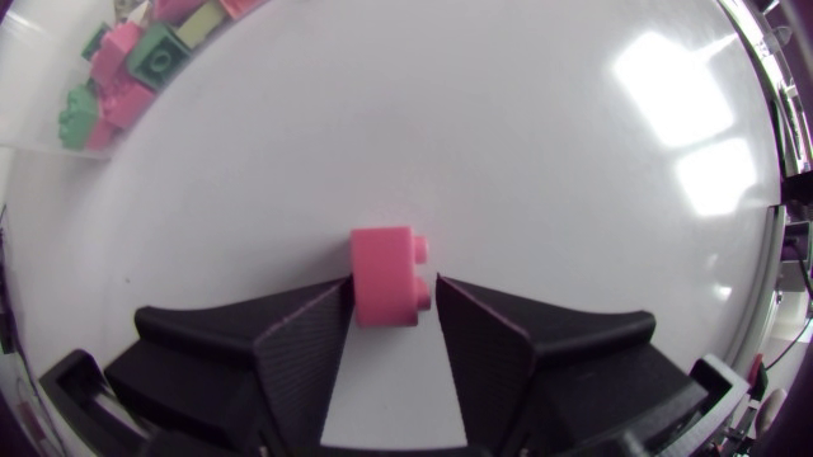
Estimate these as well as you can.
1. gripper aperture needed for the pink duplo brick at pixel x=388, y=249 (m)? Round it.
0.02
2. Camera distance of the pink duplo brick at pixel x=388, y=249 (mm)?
85
